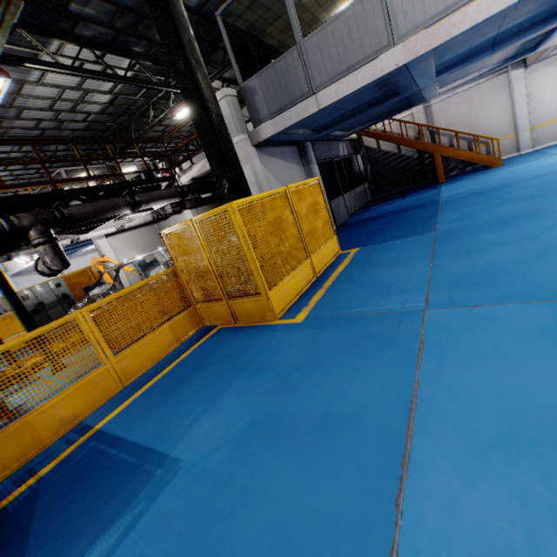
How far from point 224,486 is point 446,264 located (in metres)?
4.73

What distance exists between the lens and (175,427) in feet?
10.7

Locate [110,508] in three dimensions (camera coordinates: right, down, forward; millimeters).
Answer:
(-1506, 2070, 2504)

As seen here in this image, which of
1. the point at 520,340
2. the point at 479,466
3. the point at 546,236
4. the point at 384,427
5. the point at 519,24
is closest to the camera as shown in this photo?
the point at 479,466

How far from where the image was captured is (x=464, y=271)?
14.5 feet

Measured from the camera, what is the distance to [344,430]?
7.97 ft

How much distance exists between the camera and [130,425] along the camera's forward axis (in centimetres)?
363

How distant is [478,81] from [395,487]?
19.1 meters

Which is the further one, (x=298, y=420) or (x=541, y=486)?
(x=298, y=420)

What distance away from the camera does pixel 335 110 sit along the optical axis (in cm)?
865

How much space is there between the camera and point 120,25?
31.0 feet

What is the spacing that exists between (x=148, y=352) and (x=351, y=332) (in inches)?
146

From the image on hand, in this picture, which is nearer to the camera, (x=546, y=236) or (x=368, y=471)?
(x=368, y=471)

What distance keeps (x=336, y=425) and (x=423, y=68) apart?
8534 millimetres

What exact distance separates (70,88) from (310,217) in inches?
483

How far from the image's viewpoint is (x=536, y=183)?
7926 mm

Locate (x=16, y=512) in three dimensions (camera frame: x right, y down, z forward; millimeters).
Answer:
(-2707, 2411, 2873)

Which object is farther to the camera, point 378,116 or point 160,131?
point 160,131

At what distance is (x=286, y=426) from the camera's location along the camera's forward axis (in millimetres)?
2699

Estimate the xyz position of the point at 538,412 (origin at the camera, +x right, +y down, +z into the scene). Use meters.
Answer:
(1.87, 0.97, 2.00)

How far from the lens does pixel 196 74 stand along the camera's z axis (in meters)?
4.73

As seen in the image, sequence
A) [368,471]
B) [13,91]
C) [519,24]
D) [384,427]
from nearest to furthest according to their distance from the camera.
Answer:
[368,471] → [384,427] → [519,24] → [13,91]

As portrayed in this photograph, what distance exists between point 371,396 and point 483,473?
101cm
